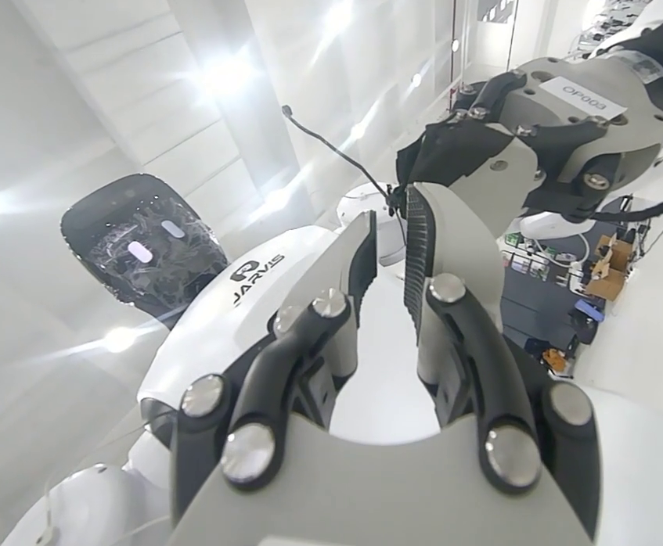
> From where this photo was taken, how far away is point (480,399)? In centimetres, please. Answer in JSON.
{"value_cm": 6.9}
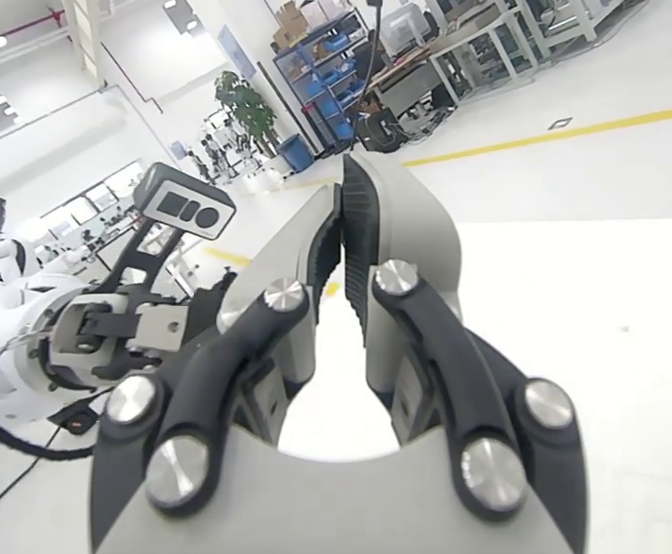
> From where this photo was taken, how far away is point (79,134)? In centimetres, please. Answer in JSON.
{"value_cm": 615.4}
